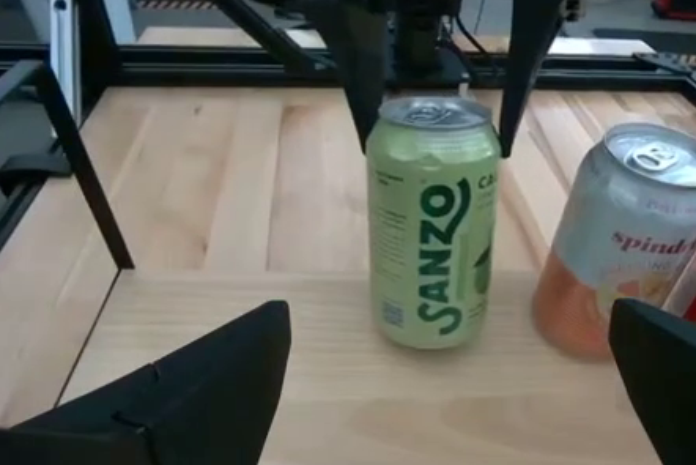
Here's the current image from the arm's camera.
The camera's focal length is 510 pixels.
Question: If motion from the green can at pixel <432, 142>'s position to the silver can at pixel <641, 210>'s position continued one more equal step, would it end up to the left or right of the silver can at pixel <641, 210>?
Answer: right

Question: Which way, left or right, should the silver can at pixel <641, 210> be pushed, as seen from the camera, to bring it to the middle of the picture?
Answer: left

